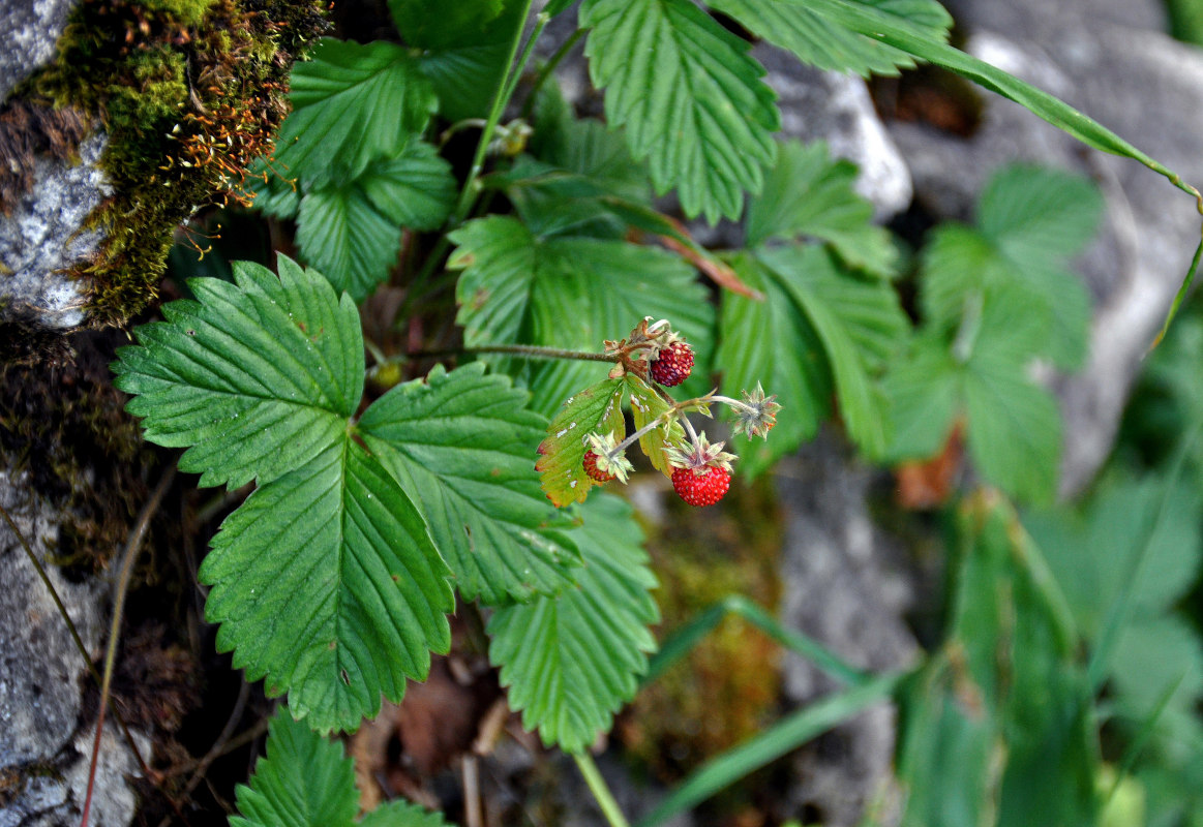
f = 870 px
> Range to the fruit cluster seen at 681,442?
17.2 cm
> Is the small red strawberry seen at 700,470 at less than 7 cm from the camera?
no
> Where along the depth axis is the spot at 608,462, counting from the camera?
16.5 cm
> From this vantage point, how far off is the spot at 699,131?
21.5 cm
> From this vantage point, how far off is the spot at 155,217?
18.8 cm
